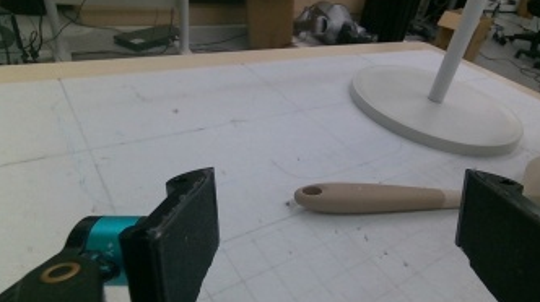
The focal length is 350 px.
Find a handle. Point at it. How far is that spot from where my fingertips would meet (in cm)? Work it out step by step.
Where the fingertips would meet: pixel (334, 196), depth ≈ 11.4 cm
Handle: pixel (322, 197), depth ≈ 24.4 cm
Forward = object depth - fingertip depth = 24.4 - 11.4 = 13.0 cm
Right of the fingertips ≈ 0.3 cm
Down from the fingertips ≈ 0.9 cm
Total distance = √(forward² + right² + down²) = √(13.0² + 0.3² + 0.9²) = 13.0 cm
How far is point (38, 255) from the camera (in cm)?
18.8
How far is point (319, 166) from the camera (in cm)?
29.8
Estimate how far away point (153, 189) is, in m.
0.244
